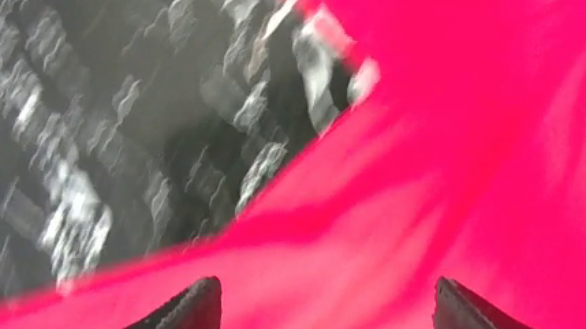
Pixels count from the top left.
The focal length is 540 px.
Depth to the red cloth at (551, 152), please.
Options: 1620 mm | 506 mm | 906 mm | 283 mm
283 mm
Say whether the arm needs to shift left or right to align with the red cloth.
Options: left | right
right
